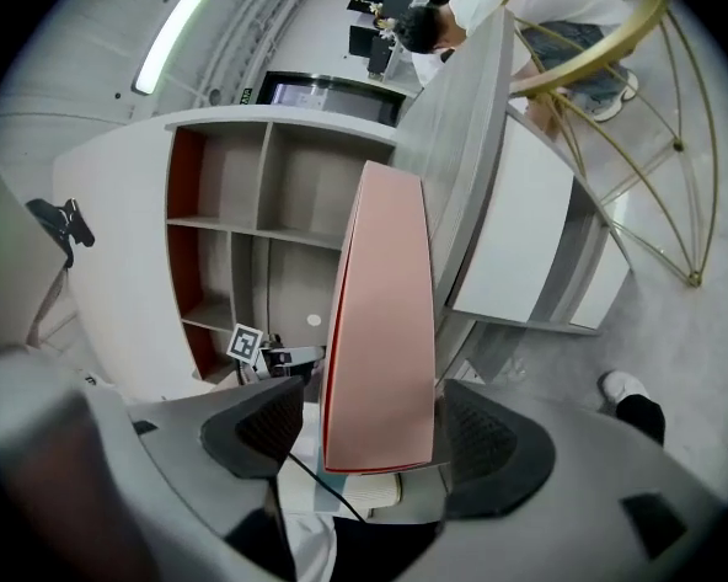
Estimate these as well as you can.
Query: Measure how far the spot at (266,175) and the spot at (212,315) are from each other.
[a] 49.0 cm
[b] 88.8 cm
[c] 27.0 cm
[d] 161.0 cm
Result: a
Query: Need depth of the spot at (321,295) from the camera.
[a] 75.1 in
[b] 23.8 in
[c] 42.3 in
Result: b
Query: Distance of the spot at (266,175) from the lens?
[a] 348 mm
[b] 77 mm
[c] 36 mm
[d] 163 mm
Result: a
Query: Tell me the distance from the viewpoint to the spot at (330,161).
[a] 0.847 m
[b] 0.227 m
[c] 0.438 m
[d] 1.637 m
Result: c
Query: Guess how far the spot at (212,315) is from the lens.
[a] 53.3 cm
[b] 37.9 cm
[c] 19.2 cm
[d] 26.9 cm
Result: a
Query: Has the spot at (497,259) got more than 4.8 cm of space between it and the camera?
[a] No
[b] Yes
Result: b
